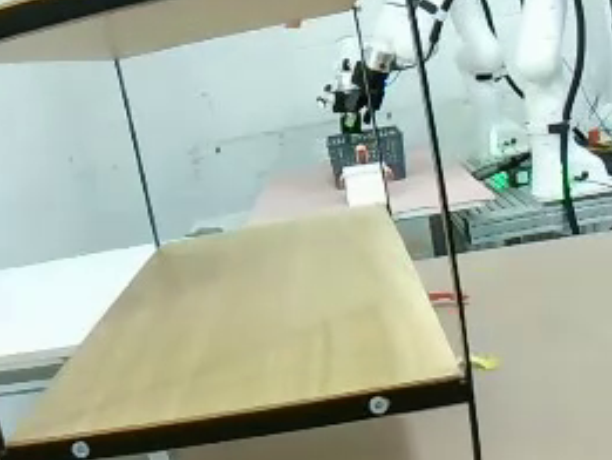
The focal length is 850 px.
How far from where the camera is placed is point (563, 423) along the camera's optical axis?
2.023 ft

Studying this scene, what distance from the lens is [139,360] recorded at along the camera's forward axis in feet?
1.39

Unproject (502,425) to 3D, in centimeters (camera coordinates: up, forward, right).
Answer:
(-14.8, 63.1, 15.4)

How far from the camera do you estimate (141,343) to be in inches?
17.60

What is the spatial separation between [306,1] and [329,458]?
1.217 ft

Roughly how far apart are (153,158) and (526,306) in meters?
2.94

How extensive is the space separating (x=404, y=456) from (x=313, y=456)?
0.07 m

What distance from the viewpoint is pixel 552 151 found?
2.03 m

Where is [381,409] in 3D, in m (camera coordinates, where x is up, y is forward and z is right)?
(-0.072, 0.336, 0.031)

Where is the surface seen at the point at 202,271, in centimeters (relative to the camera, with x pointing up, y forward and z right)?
(-2.8, 58.4, -7.1)

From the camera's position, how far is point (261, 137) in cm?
366.4

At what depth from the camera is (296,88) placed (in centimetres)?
363.2

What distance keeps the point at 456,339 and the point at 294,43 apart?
2.93 metres

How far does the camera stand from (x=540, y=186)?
2.07m

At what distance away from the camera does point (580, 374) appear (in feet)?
2.28

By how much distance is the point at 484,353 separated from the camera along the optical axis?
30.64 inches
